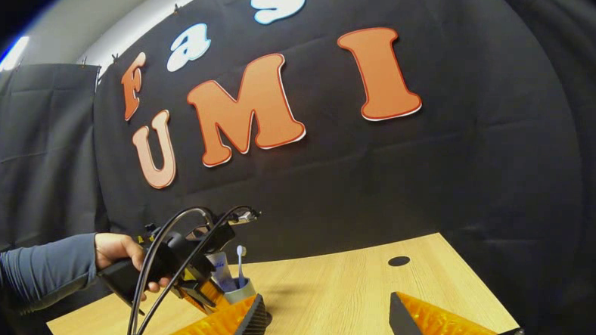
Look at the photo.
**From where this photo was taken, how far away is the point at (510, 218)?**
0.481 m, roughly.

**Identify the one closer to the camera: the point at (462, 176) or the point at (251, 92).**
The point at (462, 176), I think.

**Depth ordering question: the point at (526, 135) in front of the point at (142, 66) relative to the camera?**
yep

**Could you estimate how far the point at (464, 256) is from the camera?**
Estimated at 0.540 m.

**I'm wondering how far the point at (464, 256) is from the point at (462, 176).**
Approximately 0.275 m.

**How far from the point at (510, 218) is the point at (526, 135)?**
It comes to 0.276 m.

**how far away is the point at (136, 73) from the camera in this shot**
Approximately 0.884 m.

